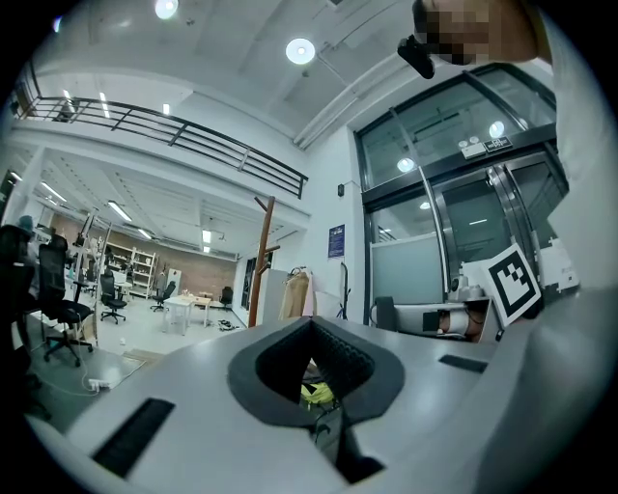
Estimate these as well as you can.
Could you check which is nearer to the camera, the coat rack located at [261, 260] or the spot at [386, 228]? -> the coat rack located at [261, 260]
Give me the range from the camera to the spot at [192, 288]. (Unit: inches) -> 204.1 inches
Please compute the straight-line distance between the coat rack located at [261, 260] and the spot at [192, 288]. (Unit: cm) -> 682.3 centimetres
